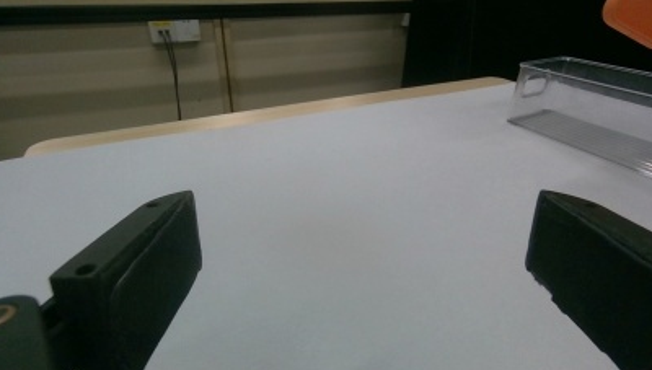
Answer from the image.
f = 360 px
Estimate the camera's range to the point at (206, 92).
The depth is 144.3cm.
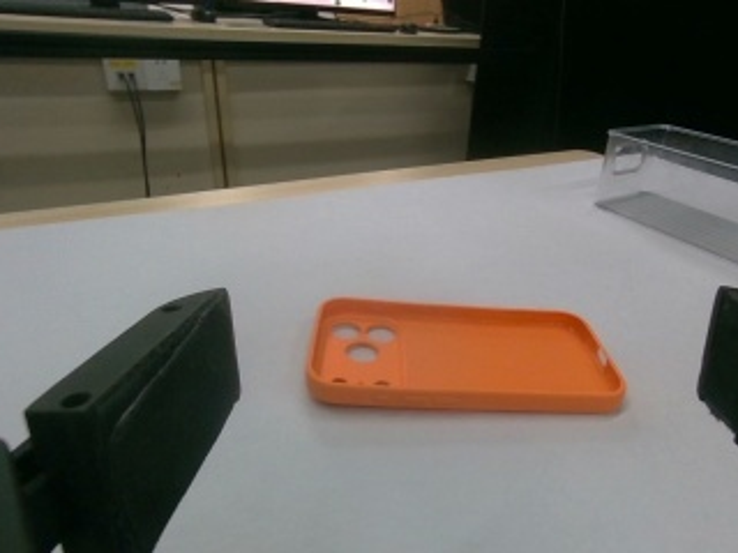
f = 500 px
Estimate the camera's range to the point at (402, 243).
The depth is 38.6cm.
